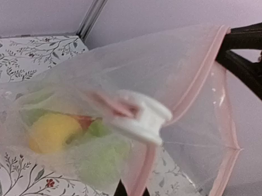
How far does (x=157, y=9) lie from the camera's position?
0.48 m

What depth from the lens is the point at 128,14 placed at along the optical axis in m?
0.54

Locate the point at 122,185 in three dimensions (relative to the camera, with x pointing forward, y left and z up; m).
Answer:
(0.082, 0.004, -0.041)

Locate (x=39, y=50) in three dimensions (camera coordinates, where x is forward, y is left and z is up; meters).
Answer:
(0.464, 0.247, 0.126)

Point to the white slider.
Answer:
(143, 116)

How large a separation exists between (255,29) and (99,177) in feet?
1.06

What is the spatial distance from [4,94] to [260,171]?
2.122 ft

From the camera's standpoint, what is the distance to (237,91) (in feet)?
1.36

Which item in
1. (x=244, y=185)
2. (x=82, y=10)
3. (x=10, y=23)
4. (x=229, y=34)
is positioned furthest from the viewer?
(x=82, y=10)

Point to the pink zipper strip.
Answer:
(146, 168)

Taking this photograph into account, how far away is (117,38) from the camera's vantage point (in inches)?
22.93

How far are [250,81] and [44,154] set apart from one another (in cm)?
31.8

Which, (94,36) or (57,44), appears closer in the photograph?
(57,44)

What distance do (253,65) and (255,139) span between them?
37.5 centimetres

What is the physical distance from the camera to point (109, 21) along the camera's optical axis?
0.58 metres

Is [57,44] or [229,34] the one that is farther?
[57,44]

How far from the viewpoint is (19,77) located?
14.91 inches

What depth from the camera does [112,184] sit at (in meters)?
0.33

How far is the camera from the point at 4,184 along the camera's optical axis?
0.24 meters
